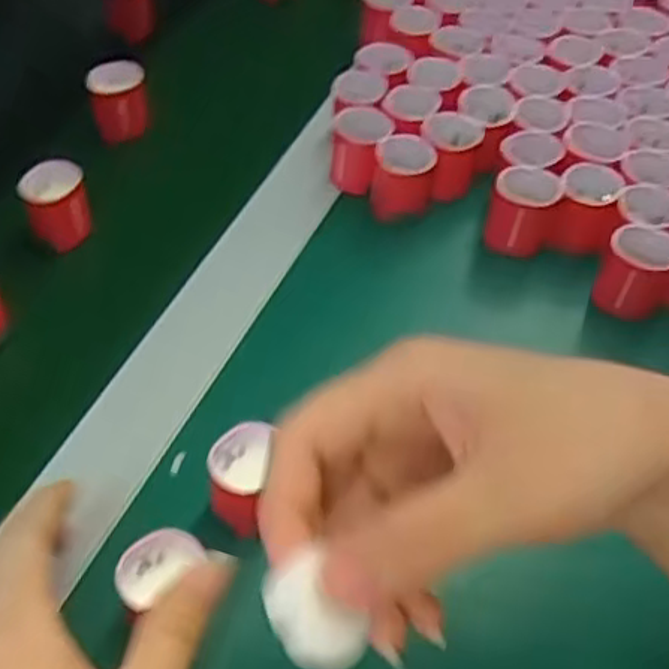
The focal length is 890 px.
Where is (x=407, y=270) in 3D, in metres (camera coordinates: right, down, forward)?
(0.038, -0.034, 0.476)

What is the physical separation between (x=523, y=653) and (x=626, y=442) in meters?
0.132

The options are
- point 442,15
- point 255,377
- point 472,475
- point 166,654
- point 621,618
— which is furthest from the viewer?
point 442,15

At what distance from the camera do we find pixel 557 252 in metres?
0.459

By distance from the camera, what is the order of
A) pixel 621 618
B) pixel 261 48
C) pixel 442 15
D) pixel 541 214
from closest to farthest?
pixel 621 618, pixel 541 214, pixel 442 15, pixel 261 48

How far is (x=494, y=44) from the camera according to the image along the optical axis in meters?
0.522

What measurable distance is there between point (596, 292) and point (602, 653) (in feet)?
0.563

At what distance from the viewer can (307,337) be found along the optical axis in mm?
483

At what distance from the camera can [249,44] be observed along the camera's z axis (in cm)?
65.2

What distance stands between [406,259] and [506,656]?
0.705 feet

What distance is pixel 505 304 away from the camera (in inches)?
18.92

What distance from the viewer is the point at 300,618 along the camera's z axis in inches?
8.51

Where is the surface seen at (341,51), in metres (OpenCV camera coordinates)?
(0.004, -0.201, 0.643)

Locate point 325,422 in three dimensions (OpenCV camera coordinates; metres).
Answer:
(-0.003, 0.023, 0.230)

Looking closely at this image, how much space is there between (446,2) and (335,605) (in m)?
0.434

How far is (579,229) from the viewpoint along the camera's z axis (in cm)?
44.6

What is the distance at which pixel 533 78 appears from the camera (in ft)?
1.641

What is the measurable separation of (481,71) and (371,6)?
96 millimetres

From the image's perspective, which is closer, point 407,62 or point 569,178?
point 569,178

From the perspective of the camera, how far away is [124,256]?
53.7 cm

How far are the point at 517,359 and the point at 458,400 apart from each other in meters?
0.025

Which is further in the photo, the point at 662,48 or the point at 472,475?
the point at 662,48

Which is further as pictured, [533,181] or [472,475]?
[533,181]
